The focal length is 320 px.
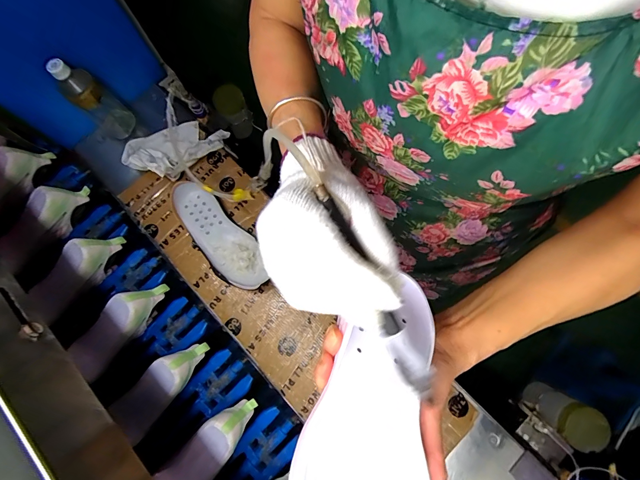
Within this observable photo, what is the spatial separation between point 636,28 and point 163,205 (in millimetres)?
691

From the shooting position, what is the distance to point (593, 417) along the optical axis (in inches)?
20.82

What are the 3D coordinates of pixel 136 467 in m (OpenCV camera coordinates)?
(-0.300, 0.371, 0.527)

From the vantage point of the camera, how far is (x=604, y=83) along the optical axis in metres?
0.150

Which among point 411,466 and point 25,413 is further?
point 25,413

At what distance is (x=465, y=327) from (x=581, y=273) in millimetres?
105

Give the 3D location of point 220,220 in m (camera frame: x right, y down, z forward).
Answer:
(-0.193, -0.038, 0.627)

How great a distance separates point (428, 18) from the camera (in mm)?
163

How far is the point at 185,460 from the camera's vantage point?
511 millimetres

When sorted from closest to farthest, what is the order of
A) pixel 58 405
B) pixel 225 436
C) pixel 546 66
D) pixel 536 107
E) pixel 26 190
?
1. pixel 546 66
2. pixel 536 107
3. pixel 225 436
4. pixel 58 405
5. pixel 26 190

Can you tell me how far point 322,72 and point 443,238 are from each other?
0.235m

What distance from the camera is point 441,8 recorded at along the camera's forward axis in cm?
15.8

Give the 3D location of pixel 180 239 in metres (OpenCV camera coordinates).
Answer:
(-0.279, 0.000, 0.644)

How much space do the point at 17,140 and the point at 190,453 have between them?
689 mm

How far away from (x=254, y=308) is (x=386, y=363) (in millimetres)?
389

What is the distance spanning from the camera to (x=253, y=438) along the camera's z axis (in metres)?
0.576

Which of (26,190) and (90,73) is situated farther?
(26,190)

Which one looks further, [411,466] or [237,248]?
[237,248]

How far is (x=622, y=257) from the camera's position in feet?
0.864

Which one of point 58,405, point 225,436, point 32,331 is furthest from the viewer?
point 58,405

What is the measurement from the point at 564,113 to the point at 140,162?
0.673 meters

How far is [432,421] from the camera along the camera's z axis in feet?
0.764

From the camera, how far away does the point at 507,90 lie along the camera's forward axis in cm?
16.7
